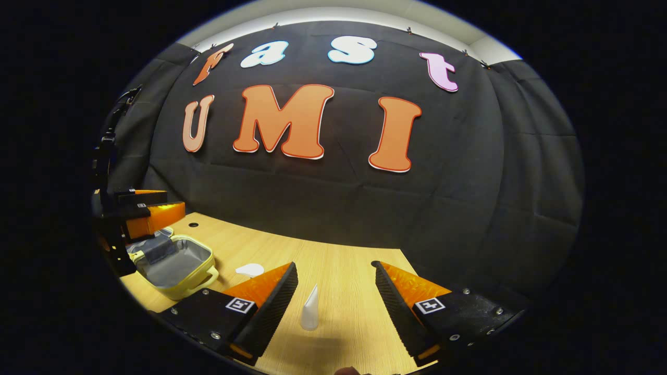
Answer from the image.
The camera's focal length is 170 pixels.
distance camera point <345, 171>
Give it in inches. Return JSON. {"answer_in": 21.5}
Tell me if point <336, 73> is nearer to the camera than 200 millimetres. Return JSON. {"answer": false}
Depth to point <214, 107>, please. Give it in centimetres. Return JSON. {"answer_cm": 48.2}
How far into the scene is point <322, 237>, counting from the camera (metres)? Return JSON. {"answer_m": 0.648}
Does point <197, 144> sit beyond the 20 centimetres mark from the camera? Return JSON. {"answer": true}
